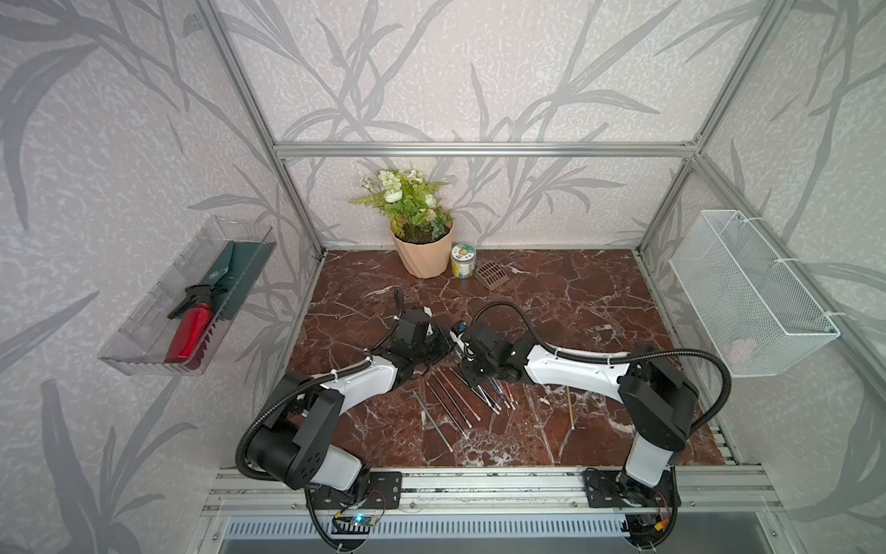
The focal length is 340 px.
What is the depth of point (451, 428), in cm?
84.0
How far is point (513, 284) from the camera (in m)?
1.137
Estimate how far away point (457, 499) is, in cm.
74.2
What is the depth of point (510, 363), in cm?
63.3
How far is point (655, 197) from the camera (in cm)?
111.2
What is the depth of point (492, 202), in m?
1.133
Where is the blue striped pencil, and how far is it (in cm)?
(457, 409), 86.5 cm
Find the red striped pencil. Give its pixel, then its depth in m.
(459, 395), 0.887 m
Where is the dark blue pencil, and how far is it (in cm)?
(445, 408), 86.6 cm
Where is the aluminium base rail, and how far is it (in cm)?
(696, 488), 76.4 cm
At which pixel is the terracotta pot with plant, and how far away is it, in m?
(422, 230), 1.059 m
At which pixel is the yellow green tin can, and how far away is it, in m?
(463, 256), 1.089 m
